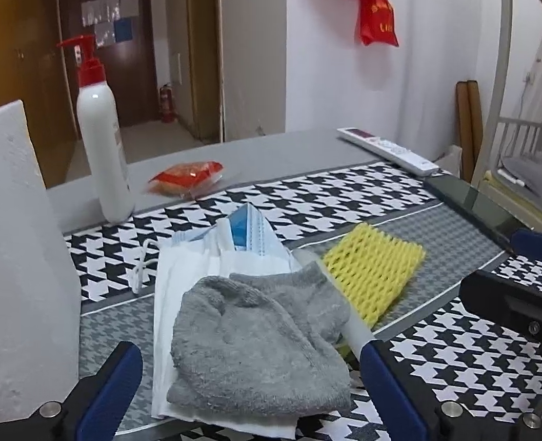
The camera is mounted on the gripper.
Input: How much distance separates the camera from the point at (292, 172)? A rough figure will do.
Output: about 41 cm
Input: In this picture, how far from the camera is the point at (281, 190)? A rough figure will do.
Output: about 37 cm
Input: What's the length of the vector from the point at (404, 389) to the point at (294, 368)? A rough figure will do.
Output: about 6 cm
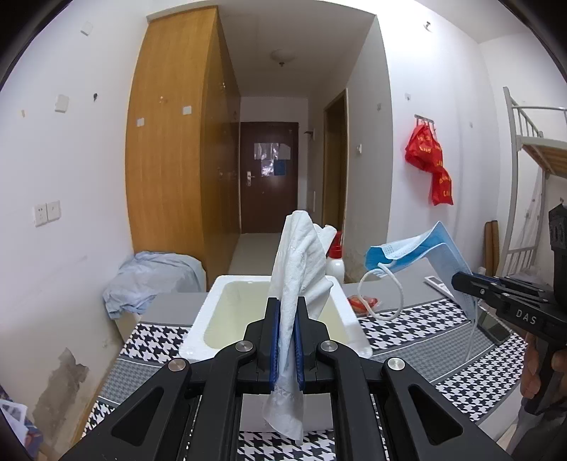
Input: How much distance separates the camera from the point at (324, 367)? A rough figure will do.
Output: about 7 cm
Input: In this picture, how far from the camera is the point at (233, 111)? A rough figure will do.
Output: about 257 cm
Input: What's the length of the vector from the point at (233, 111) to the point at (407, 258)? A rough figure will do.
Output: about 317 cm
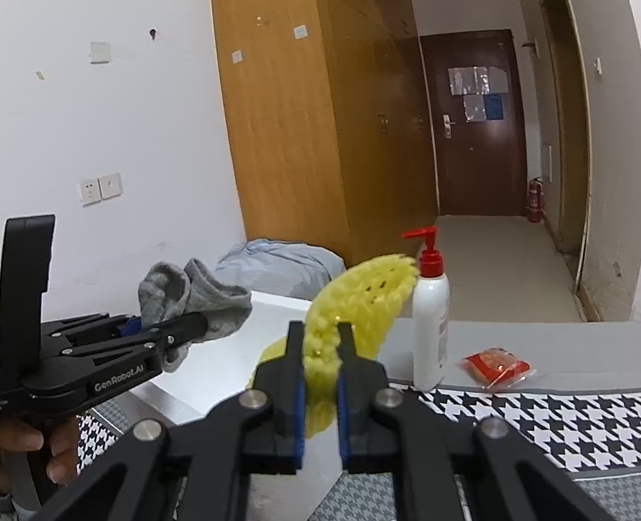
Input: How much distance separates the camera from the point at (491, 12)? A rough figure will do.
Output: about 264 cm
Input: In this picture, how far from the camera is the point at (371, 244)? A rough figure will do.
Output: about 183 cm
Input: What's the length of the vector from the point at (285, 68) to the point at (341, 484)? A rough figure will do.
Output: about 153 cm
